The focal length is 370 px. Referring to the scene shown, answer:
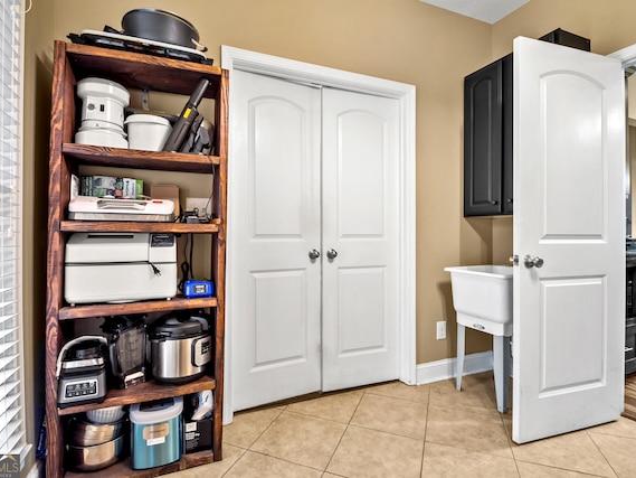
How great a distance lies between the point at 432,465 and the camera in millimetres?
1690

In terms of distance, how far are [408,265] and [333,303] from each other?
1.93ft

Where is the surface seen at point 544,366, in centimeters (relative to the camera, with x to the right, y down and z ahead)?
(115, 65, 192)

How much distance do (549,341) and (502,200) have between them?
0.90 metres

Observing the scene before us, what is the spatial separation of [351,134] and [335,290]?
3.36ft

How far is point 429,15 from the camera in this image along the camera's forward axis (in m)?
2.63

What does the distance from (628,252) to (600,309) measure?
3.65 ft

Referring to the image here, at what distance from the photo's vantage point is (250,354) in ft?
7.14

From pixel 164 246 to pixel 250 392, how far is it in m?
1.09

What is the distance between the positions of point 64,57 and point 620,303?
9.73ft

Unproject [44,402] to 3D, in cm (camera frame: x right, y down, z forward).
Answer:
(-119, 71, 158)

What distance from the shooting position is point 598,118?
2074mm

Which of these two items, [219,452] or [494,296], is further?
[494,296]

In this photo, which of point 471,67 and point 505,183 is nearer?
point 505,183

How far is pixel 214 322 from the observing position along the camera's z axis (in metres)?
1.73

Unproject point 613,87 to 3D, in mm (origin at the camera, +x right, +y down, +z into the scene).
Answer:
(1636, -838, 2119)

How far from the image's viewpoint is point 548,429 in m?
1.93

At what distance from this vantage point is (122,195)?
1.73 m

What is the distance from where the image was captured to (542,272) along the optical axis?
190 cm

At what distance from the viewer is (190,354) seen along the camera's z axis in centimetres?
160

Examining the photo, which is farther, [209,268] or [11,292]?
[209,268]

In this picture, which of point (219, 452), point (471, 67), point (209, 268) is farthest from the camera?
point (471, 67)

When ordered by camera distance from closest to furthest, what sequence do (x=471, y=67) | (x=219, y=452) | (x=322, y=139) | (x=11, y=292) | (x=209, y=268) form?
(x=11, y=292)
(x=219, y=452)
(x=209, y=268)
(x=322, y=139)
(x=471, y=67)
